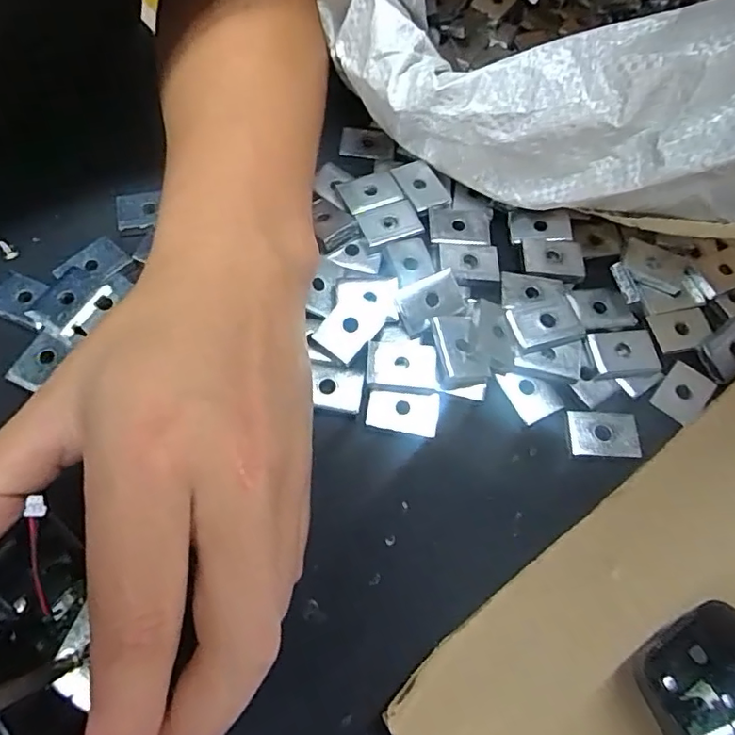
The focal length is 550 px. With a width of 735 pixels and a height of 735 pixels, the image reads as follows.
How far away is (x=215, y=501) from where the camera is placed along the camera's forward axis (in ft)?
0.452

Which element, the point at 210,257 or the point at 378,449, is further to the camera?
the point at 378,449

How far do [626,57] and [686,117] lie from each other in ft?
0.109

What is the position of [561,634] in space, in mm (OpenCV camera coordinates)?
(65, 89, 184)

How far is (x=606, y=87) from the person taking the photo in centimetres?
21.5

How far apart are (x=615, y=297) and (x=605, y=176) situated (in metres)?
0.051

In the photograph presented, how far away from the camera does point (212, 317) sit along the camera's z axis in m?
0.164

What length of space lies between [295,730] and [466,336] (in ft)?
0.501

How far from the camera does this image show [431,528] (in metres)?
0.207

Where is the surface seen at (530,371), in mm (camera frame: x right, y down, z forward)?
(67, 2, 227)

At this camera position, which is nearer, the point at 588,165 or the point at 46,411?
the point at 46,411

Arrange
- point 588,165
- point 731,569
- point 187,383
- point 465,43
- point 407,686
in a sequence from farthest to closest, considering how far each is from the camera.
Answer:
point 465,43, point 588,165, point 731,569, point 407,686, point 187,383

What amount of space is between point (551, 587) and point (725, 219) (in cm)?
15.7

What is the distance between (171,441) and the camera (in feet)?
0.440

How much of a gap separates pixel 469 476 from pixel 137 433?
12.9 cm

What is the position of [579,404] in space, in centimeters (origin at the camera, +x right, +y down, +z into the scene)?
(8.7, 1.5, 22.7)

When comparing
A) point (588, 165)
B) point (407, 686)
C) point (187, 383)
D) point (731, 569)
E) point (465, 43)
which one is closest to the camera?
point (187, 383)

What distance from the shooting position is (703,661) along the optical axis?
185mm

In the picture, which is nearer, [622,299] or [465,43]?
[622,299]

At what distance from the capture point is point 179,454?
13.4cm

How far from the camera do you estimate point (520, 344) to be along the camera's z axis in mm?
229

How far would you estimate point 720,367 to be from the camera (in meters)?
0.237

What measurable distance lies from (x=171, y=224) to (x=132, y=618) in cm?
12.5
